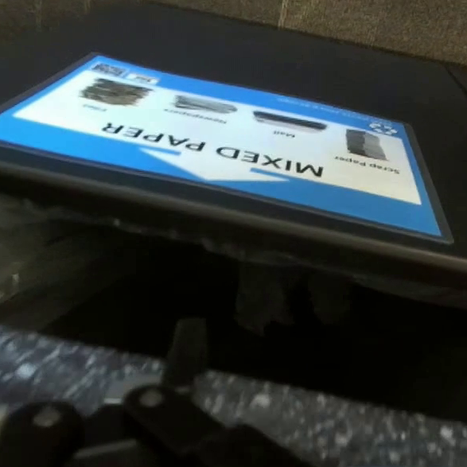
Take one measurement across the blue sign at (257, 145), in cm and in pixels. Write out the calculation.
Actual size ~ 28.7 cm
Opposite edges: (26, 96), (428, 181)
Size in the image = sqrt((428 - 26)**2 + (181 - 96)**2) = 411 px
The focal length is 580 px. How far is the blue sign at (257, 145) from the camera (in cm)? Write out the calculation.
Distance = focal length * actual size / size in the image = 580 * 28.7 / 411 = 40.5 cm
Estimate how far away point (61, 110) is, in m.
0.399
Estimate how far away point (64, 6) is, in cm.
86.5
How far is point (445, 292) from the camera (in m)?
0.337
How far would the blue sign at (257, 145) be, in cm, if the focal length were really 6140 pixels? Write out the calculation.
Distance = focal length * actual size / size in the image = 6140 * 28.7 / 411 = 428.8 cm
